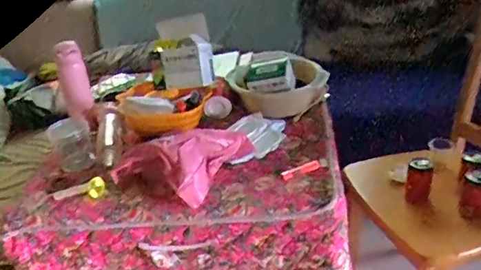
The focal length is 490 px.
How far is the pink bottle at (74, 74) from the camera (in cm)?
108.1
